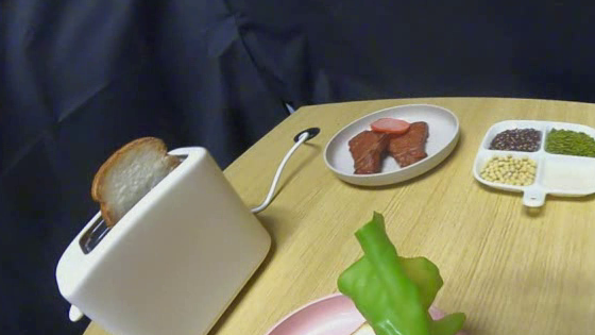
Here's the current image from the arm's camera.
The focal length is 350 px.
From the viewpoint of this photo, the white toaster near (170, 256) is 0.315m away.
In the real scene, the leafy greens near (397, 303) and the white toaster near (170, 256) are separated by 0.255m, point to point.
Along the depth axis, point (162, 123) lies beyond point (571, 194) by 0.735m.
